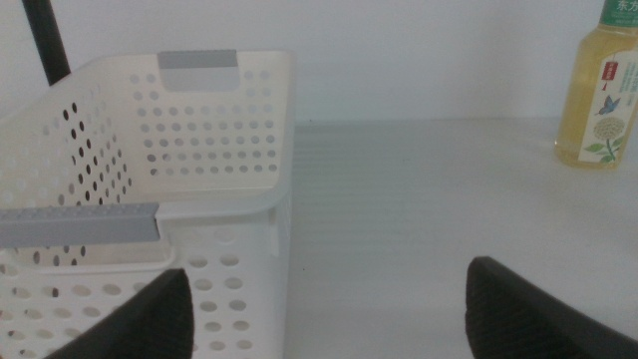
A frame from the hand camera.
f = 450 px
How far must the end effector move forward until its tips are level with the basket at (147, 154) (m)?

0.349m.

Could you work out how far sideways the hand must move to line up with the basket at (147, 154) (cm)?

18.4cm to the left.

